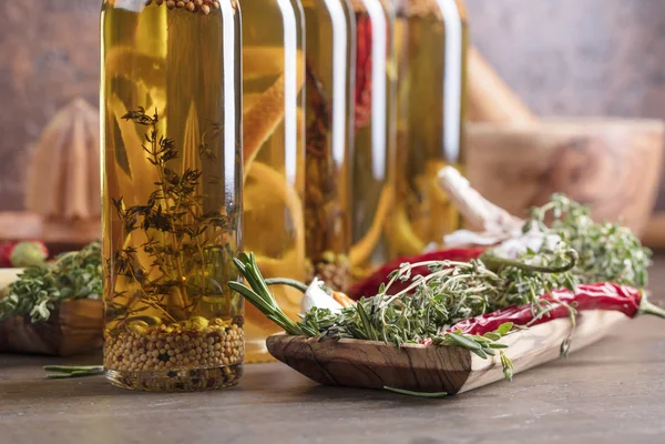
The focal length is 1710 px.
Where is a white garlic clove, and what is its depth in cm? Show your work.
Position in the image: (318, 299)
Edges: (305, 292), (341, 308)
Span in pixels = √((341 − 305)² + (308 − 292)²) = 39 px
Physical span ≈ 2.1 cm
Depth = focal length × physical span / span in pixels = 1710 × 2.1 / 39 = 92.1 cm
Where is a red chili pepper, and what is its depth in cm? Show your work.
Position in the image: (392, 265)
Edges: (347, 292), (480, 249)
Span in pixels = √((480 − 347)² + (292 − 249)²) = 140 px
Physical span ≈ 8.0 cm
Depth = focal length × physical span / span in pixels = 1710 × 8.0 / 140 = 97.7 cm
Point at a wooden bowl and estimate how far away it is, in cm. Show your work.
Position in the image: (432, 357)
Edges: (276, 357), (625, 318)
Span in pixels = √((625 − 276)² + (357 − 318)²) = 351 px
Physical span ≈ 17.1 cm
Depth = focal length × physical span / span in pixels = 1710 × 17.1 / 351 = 83.3 cm
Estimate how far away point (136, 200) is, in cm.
83.0
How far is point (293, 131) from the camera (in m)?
0.930
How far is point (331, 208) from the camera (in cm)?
99.7
